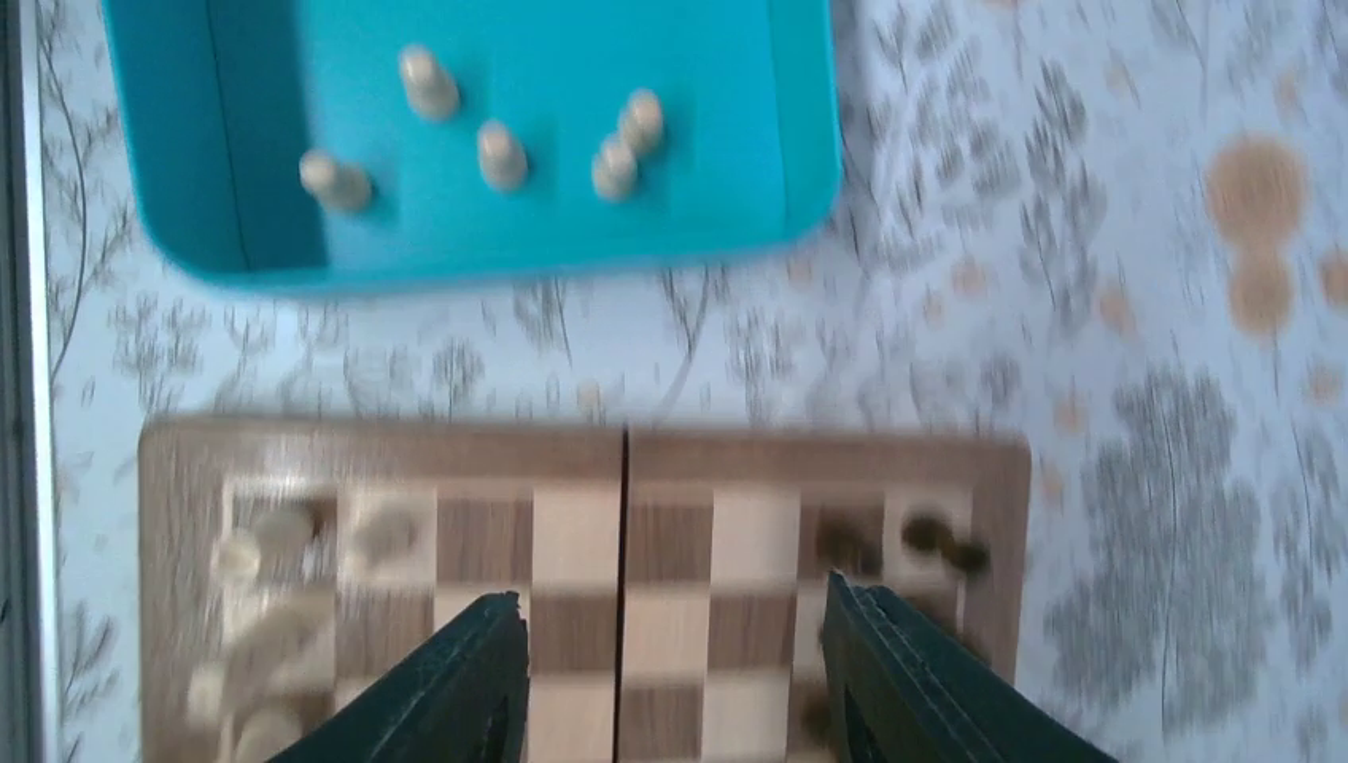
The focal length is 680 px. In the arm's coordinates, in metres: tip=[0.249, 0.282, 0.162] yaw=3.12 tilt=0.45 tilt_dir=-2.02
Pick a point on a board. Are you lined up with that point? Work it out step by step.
Board: at (662, 573)
Going straight down, the gripper lands at: (619, 482)
Gap right in the picture: about 0.014 m
Gap up in the picture: about -0.031 m
Picture right, in the arm's axes = (cos(yaw), sin(yaw)) = (cos(3.12), sin(3.12)) = (-1.000, 0.022)
Picture up, in the arm's axes = (-sin(yaw), cos(yaw)) = (-0.022, -1.000)
Move = gap right * picture right + gap up * picture up = 0.014 * (-1.000, 0.022) + (-0.031) * (-0.022, -1.000) = (-0.013, 0.031) m
Goal = tip + move = (0.249, 0.282) + (-0.013, 0.031) = (0.236, 0.313) m
Length of the move = sqrt((-0.013)^2 + 0.031^2) = 0.034 m
Lined up (within 0.02 m)? 0.034 >= 0.02, so no
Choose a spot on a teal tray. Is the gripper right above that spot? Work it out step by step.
Teal tray: at (259, 80)
Going straight down, the gripper lands at: (619, 482)
Gap right in the picture: about -0.113 m
Gap up in the picture: about 0.131 m
Picture right, in the arm's axes = (cos(yaw), sin(yaw)) = (cos(3.12), sin(3.12)) = (-1.000, 0.022)
Picture up, in the arm's axes = (-sin(yaw), cos(yaw)) = (-0.022, -1.000)
Move = gap right * picture right + gap up * picture up = -0.113 * (-1.000, 0.022) + 0.131 * (-0.022, -1.000) = (0.110, -0.133) m
Goal = tip + move = (0.249, 0.282) + (0.110, -0.133) = (0.359, 0.149) m
Length of the move = sqrt(0.110^2 + (-0.133)^2) = 0.173 m
Lined up (within 0.02 m)? 0.173 >= 0.02, so no
